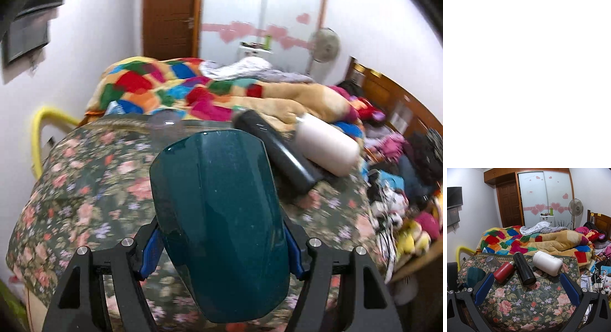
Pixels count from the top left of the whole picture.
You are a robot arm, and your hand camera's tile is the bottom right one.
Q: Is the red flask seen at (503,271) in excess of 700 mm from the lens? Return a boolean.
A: False
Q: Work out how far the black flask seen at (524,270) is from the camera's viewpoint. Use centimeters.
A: I'd estimate 31.9 cm.
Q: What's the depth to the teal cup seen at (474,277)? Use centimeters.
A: That's 17.1 cm.
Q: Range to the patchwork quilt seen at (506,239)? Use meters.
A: It's roughly 0.946 m from the lens.
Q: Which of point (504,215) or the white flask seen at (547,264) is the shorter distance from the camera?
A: The white flask seen at (547,264) is closest.
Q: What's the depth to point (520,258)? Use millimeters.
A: Depth: 384 mm.
